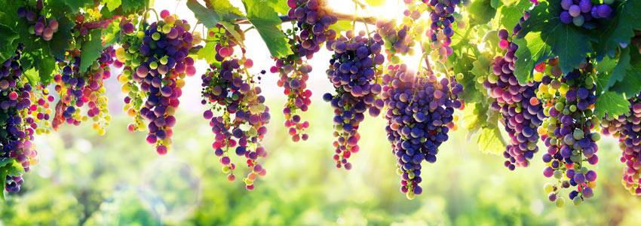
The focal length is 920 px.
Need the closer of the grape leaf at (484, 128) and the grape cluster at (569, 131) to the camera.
It looks like the grape cluster is nearer.
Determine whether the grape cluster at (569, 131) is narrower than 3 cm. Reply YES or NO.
NO
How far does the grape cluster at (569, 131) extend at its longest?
Best guess, 17.2 cm.
